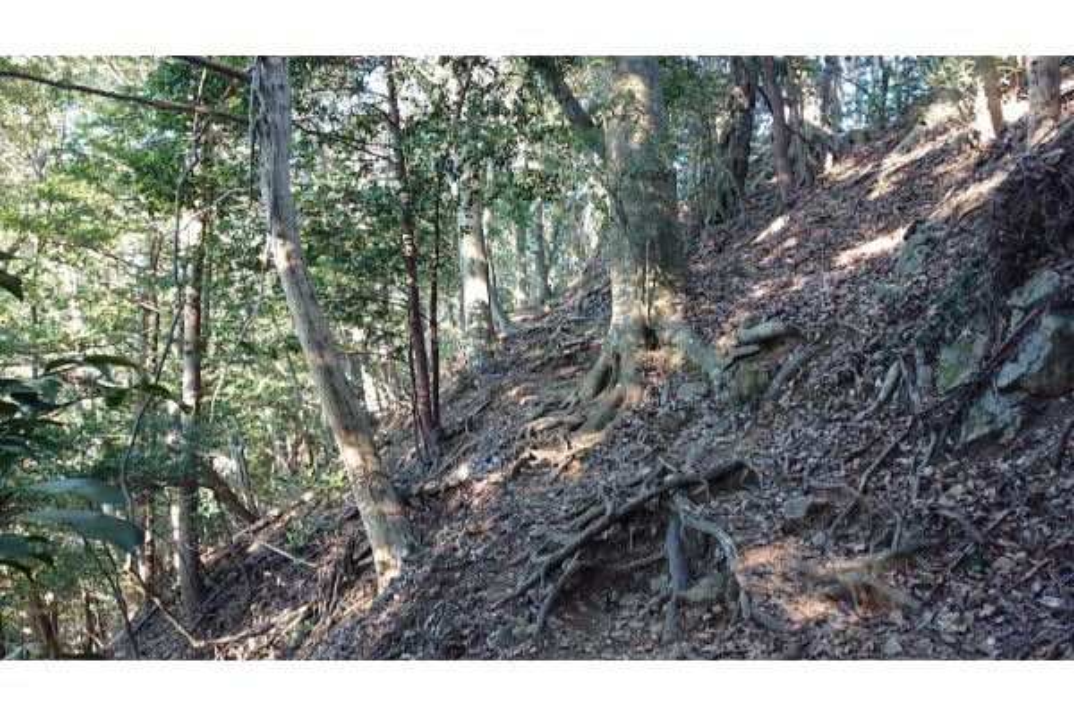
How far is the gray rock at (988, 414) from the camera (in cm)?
347.1
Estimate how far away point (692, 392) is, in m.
5.543
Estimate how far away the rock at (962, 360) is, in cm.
385.9
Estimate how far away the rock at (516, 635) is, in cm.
393.2
